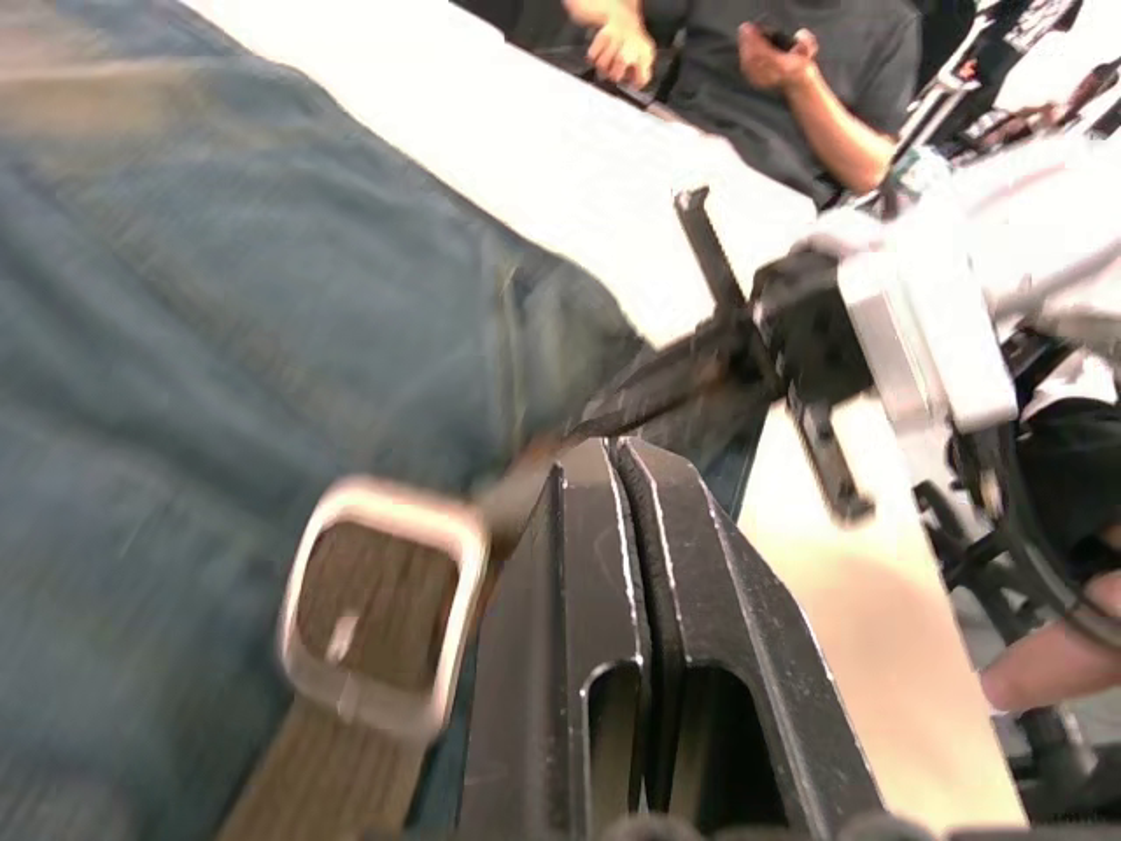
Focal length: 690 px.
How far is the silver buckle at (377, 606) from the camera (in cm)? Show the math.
True span: about 4.6 cm
Edges: (287, 583), (469, 630)
Span in the image = sqrt((469 - 287)^2 + (630 - 583)^2) = 188 px
Depth = focal length * true span / span in the image = 690 * 4.6 / 188 = 16.9 cm
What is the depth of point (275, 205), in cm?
28.9
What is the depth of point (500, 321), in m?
0.294
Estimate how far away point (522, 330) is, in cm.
29.6
